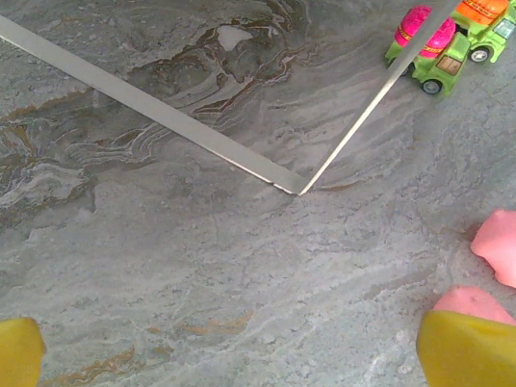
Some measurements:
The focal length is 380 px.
is the gripper right of the pink toy near (498, 242)
[A] No
[B] Yes
[A] No
